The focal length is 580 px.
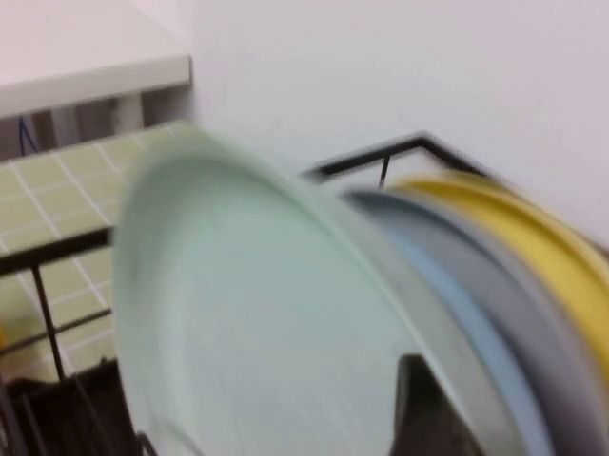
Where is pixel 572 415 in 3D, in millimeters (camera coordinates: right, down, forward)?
(75, 49, 161)

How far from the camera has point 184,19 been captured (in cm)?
67.5

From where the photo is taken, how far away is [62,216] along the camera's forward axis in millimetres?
456

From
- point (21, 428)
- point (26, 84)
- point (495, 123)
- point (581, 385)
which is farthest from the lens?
point (26, 84)

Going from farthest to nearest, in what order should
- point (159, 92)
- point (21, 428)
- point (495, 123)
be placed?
point (159, 92), point (495, 123), point (21, 428)

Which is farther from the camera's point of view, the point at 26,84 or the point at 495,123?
the point at 26,84

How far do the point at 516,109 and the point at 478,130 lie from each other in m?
0.04

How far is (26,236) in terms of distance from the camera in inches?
17.23

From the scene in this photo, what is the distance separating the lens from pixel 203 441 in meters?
0.23

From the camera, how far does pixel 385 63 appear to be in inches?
17.87

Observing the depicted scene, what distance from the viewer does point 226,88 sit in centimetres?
66.0

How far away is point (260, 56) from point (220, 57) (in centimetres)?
7.7

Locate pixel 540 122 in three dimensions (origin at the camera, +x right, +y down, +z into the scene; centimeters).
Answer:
(15.0, -7.5, 36.8)

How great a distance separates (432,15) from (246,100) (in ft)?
0.93

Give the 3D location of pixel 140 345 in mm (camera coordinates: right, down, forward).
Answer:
(-66, 43, 236)

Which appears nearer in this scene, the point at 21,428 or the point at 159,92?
the point at 21,428

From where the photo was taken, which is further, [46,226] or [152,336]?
[46,226]

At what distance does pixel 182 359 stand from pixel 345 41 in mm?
339

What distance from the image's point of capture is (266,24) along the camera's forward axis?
0.56m

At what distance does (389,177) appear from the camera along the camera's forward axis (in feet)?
1.64

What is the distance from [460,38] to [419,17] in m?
0.04

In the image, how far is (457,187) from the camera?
0.752ft

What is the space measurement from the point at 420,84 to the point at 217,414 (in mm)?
306
